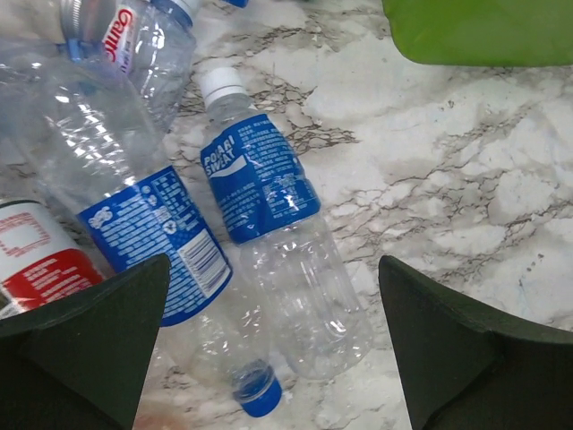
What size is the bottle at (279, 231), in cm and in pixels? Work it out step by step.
Real size ≈ 24.0 cm
Edges: (213, 70), (338, 373)
Size in pixels = √((338 − 213)² + (373 − 70)²) = 328 px
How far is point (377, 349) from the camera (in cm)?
28.3
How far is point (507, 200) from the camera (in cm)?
32.7
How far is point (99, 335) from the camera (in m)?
0.094
